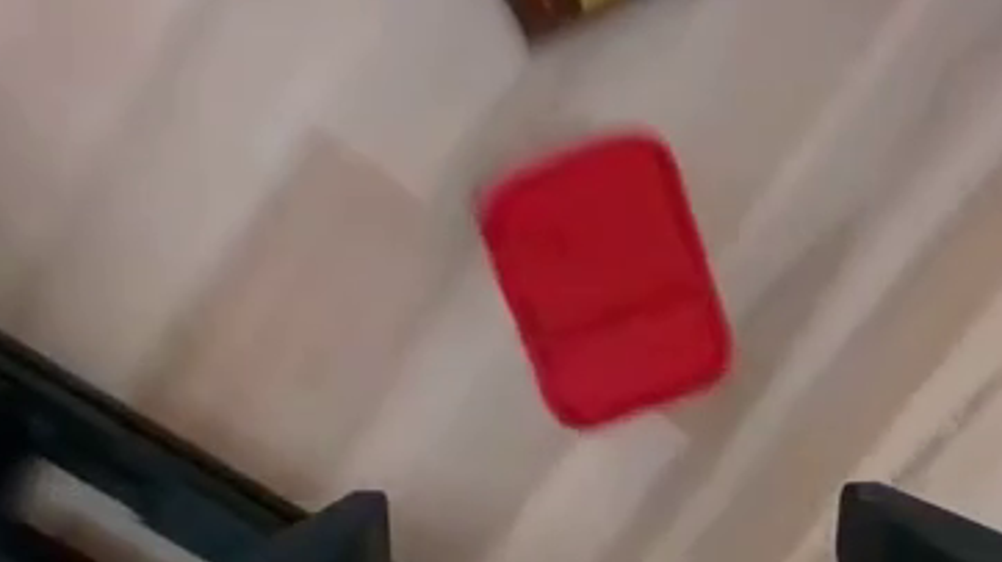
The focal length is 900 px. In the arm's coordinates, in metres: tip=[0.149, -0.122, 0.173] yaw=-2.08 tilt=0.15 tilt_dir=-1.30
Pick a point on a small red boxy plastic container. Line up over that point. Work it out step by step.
Small red boxy plastic container: pixel (602, 275)
Spot straight below the gripper: (517, 338)
Gap right in the picture ≈ 0.019 m
Gap up in the picture ≈ 0.014 m
Picture right, in the arm's axes = (cos(yaw), sin(yaw)) = (cos(-2.08), sin(-2.08)) = (-0.487, -0.873)
Picture up, in the arm's axes = (-sin(yaw), cos(yaw)) = (0.873, -0.487)
Move = gap right · picture right + gap up · picture up = 0.019 · (-0.487, -0.873) + 0.014 · (0.873, -0.487) = (0.003, -0.023) m
Goal = tip + move = (0.149, -0.122) + (0.003, -0.023) = (0.152, -0.145) m
Distance to move = √(0.003² + (-0.023)²) = 0.023 m
Lined up before the move (within 0.02 m)? 0.023 ≥ 0.02, so no
